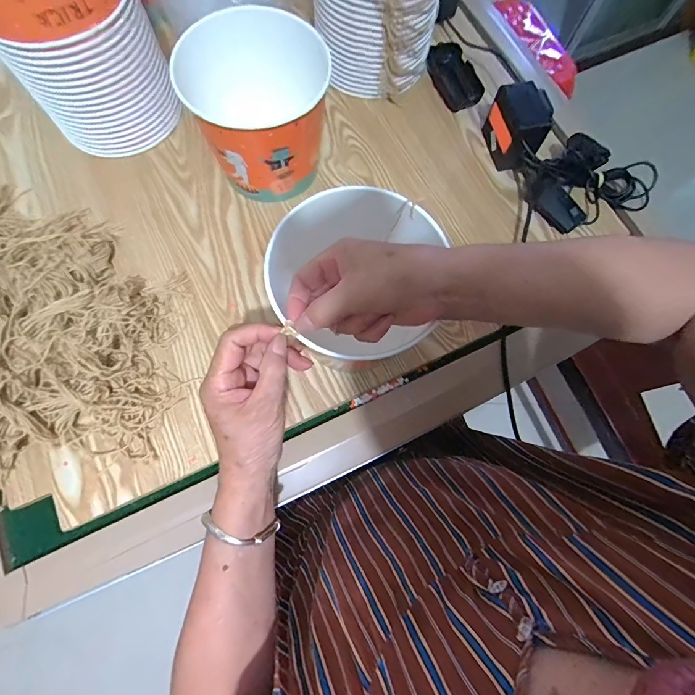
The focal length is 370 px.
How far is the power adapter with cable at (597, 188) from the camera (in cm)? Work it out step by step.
Edges: (523, 174), (658, 174)
Actual size ~ 18.2 cm
Size in the image = 658 - 523 = 135 px
Distance from the camera = focal length * actual size / size in the image = 370 * 18.2 / 135 = 49.9 cm
